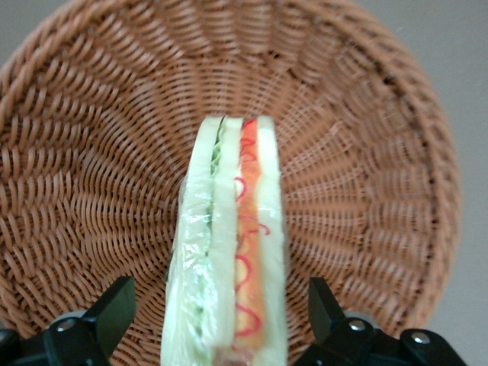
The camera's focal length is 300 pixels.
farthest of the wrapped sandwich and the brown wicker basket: The brown wicker basket.
